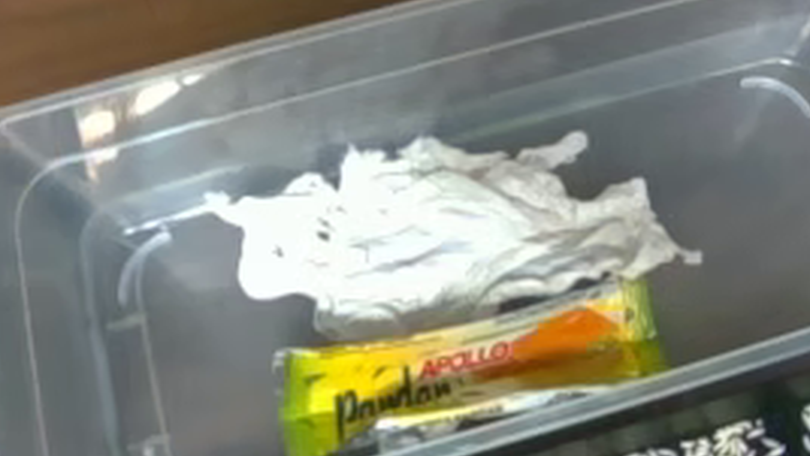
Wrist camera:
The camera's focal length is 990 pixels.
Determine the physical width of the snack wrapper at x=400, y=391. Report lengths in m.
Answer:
0.033 m
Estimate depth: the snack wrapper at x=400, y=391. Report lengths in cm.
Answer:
33.9 cm
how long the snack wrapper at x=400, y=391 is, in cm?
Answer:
13.4 cm
